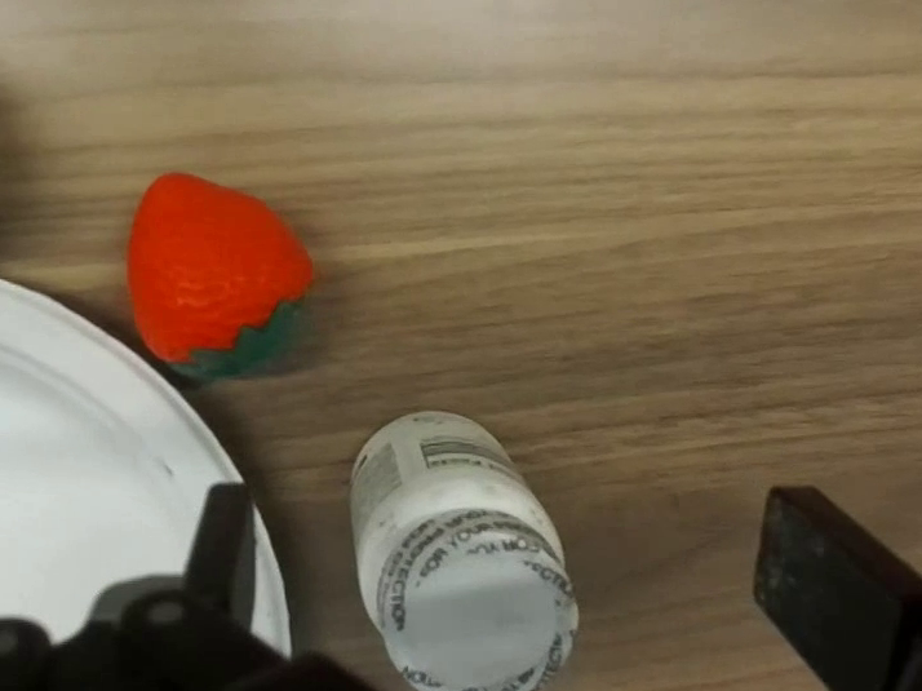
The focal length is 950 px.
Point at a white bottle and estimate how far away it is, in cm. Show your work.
Position in the image: (468, 597)
Endpoints: (365, 605), (547, 514)
Apparent size = √((547 - 365)² + (605 - 514)²) = 203 px
Actual size ≈ 4.4 cm
Depth = focal length · actual size / apparent size = 950 · 4.4 / 203 = 20.6 cm
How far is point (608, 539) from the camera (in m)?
0.28
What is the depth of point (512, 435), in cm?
27.0
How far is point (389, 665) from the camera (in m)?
0.29
